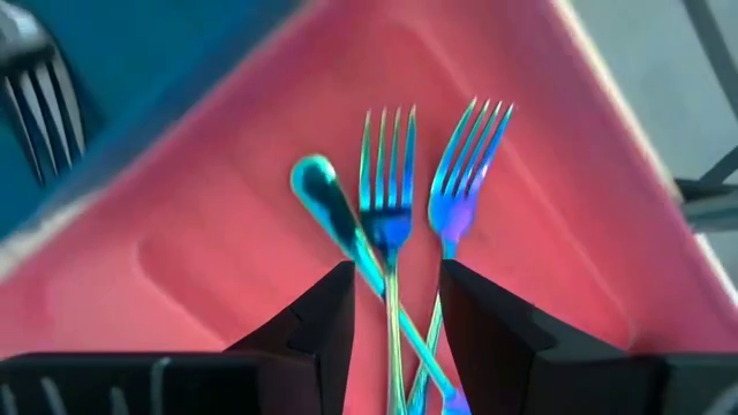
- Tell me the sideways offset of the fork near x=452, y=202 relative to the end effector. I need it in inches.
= right by 1.2
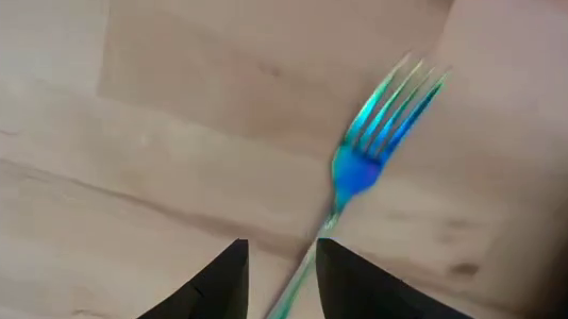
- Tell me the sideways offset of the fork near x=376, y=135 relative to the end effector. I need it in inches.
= right by 1.9
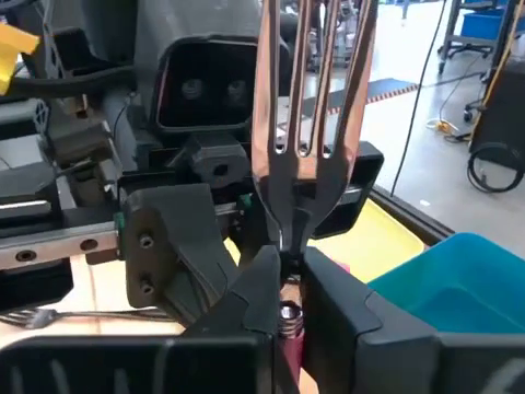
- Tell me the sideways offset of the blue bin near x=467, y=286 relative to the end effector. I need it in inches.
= right by 8.3
